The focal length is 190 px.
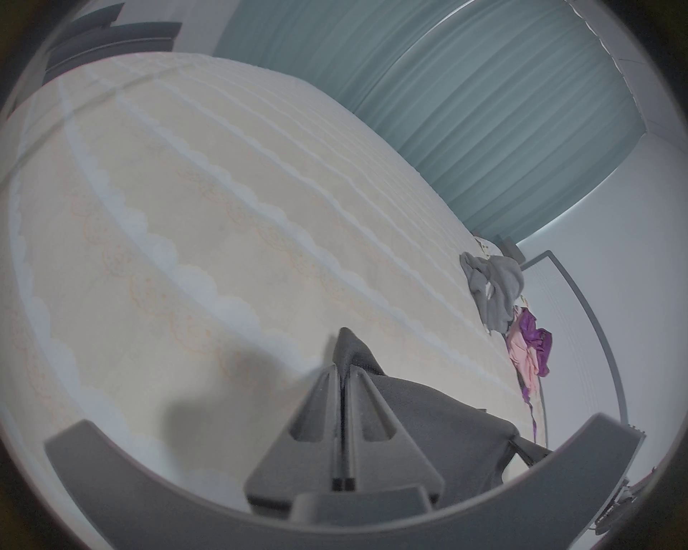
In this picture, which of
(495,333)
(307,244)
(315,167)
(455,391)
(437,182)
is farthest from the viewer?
(437,182)

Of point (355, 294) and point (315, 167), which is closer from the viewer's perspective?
point (355, 294)

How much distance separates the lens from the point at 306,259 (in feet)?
0.434

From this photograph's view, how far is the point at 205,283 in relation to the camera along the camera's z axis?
83 mm

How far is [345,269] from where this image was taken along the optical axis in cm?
15.2

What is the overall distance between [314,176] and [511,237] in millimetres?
1867

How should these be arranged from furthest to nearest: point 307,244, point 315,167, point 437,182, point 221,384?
1. point 437,182
2. point 315,167
3. point 307,244
4. point 221,384

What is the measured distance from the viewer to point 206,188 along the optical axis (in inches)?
4.22

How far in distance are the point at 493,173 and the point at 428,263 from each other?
4.627ft

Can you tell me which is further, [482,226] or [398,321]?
[482,226]

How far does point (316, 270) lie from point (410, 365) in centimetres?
11.1

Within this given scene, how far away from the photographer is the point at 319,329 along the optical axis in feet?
0.365

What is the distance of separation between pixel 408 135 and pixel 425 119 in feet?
0.549

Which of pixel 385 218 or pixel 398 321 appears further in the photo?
pixel 385 218

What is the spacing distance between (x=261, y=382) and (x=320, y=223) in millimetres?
131

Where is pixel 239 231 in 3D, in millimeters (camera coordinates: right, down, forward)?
(-67, -28, 109)

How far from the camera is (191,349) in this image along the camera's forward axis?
0.065 meters

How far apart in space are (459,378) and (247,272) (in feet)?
0.787

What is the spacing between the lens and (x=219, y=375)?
68 millimetres

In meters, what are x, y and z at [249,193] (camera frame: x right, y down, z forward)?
(-0.073, -0.065, 0.130)

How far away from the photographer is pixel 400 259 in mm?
221

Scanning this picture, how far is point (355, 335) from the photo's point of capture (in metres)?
0.123

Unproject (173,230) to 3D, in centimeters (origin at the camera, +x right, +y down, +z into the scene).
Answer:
(-9.7, -2.6, 8.2)
